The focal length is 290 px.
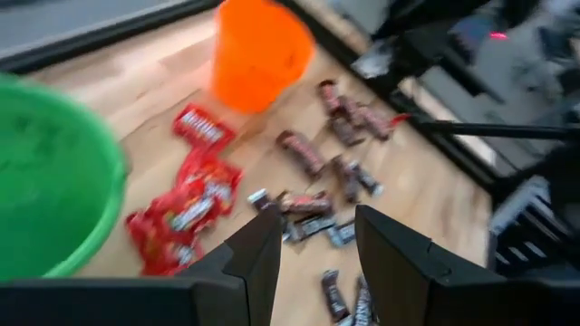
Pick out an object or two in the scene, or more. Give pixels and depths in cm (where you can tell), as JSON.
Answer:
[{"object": "orange bucket", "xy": [259, 54]}, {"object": "green bucket", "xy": [55, 181], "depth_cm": 28.2}]

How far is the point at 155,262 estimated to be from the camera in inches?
12.06

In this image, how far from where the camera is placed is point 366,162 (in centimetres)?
54.9

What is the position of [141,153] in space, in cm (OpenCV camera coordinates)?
(-19.0, -1.6, 36.9)

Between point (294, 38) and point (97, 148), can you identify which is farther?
point (294, 38)

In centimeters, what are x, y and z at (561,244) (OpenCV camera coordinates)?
(62.2, 18.1, 67.3)

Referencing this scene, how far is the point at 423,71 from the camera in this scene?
1.957ft

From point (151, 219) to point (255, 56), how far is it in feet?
1.077

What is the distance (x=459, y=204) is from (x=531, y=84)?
15.342 ft

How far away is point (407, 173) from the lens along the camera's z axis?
23.06 inches

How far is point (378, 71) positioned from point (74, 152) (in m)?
0.618

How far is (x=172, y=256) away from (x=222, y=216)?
3.11 inches

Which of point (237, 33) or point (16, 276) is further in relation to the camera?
point (237, 33)

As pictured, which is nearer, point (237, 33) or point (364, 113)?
point (237, 33)

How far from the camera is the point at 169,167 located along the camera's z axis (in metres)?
0.376

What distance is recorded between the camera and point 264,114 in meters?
0.494

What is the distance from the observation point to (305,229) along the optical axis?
1.338 ft

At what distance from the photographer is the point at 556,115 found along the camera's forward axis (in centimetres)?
295.1
